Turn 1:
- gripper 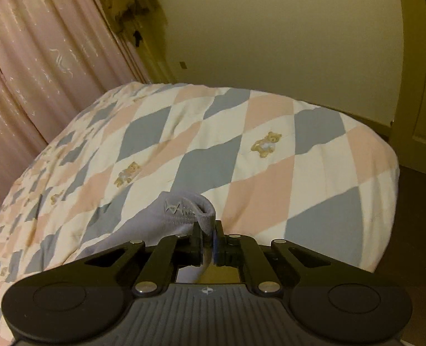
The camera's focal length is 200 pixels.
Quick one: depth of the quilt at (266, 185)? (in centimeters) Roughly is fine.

The quilt at (266, 185) sits about 35 cm away.

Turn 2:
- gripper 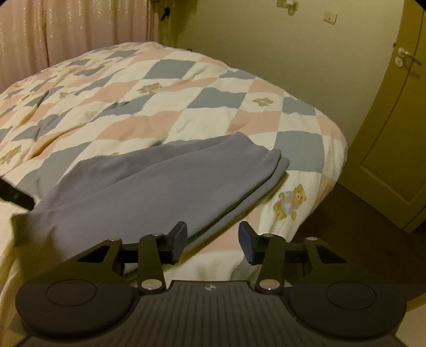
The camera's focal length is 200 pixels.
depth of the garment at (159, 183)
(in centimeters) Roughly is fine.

About 26 cm from the camera.

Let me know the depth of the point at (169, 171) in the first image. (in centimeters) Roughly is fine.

I'd estimate 45 cm.

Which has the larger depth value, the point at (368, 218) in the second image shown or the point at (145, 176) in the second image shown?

I think the point at (368, 218) in the second image shown.

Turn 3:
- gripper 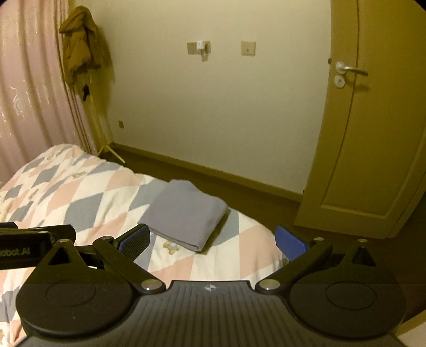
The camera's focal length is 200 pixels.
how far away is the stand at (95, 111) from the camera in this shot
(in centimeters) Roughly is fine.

Looks like 169 cm.

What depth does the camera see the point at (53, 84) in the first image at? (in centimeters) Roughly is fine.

The camera is 122 cm from the point at (53, 84) in the first image.

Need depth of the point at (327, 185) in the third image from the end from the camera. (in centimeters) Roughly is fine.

Looks like 30 cm.

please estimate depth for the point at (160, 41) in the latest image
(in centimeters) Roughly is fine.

119 cm or so.

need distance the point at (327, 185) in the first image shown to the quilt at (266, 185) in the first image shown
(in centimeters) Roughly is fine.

Best guess: 11 cm.

